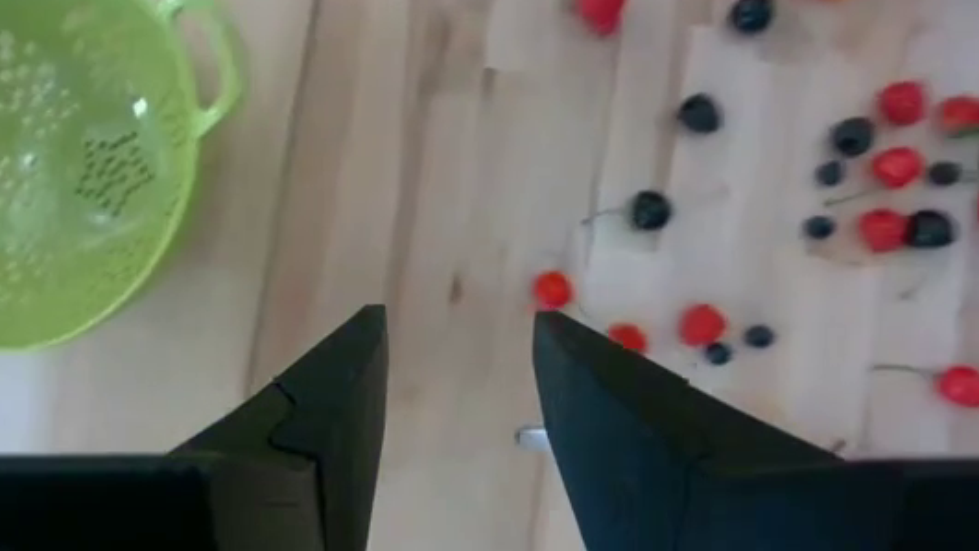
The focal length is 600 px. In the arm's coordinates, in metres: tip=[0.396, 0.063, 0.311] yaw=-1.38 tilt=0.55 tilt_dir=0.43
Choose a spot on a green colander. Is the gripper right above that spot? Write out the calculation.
Green colander: pixel (6, 150)
Going straight down, the gripper lands at: (488, 337)
Offset right in the picture ≈ -0.215 m
Offset up in the picture ≈ 0.086 m
Picture right, in the arm's axes = (cos(yaw), sin(yaw)) = (cos(-1.38), sin(-1.38)) = (0.190, -0.982)
Picture up, in the arm's axes = (-sin(yaw), cos(yaw)) = (0.982, 0.190)
Move = offset right × picture right + offset up × picture up = -0.215 × (0.190, -0.982) + 0.086 × (0.982, 0.190) = (0.044, 0.227) m
New position = tip + move = (0.396, 0.063) + (0.044, 0.227) = (0.440, 0.290) m
Distance to move = √(0.044² + 0.227²) = 0.231 m
Lined up (within 0.02 m)? 0.231 ≥ 0.02, so no
